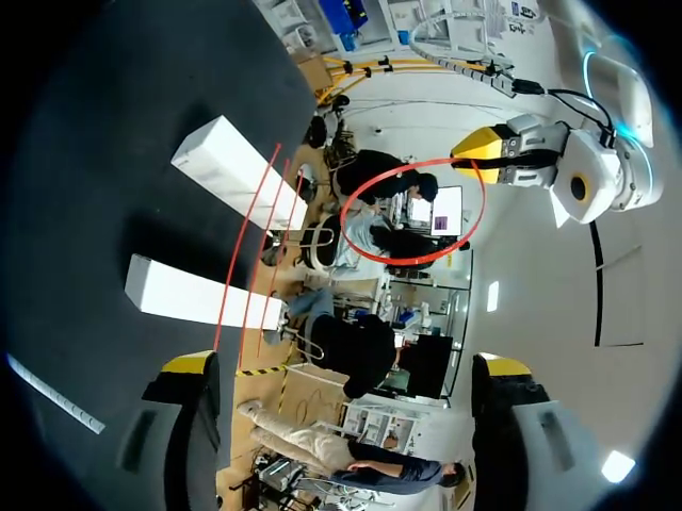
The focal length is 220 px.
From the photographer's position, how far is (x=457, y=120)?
202.2 centimetres

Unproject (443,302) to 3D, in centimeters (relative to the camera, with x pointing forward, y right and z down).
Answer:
(555.3, 259.8, 114.1)

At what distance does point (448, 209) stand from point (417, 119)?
44.86 inches

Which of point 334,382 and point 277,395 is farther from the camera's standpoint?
point 277,395

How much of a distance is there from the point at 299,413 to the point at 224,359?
2483 millimetres

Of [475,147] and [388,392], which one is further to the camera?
[388,392]

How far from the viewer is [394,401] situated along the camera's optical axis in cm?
396.8

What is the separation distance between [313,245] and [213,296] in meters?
1.056

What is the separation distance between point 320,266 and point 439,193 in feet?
5.882

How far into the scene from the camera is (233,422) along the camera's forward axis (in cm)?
126.0

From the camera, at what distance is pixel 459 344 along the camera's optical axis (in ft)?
16.662

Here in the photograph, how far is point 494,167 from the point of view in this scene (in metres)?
0.163

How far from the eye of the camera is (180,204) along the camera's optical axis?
0.297 m

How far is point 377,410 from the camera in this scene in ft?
12.011

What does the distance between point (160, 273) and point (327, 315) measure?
146.3cm

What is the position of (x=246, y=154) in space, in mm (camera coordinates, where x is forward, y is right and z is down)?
(297, -155, -164)

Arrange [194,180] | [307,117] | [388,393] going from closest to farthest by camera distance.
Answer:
[194,180] → [307,117] → [388,393]

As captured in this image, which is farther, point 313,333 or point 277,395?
point 277,395

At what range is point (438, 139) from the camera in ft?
7.982

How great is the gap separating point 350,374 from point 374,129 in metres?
2.710

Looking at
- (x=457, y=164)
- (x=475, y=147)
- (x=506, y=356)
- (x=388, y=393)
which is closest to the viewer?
(x=475, y=147)

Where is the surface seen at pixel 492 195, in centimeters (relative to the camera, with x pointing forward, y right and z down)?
(318.9, 253.6, -112.8)

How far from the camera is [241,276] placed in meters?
0.454
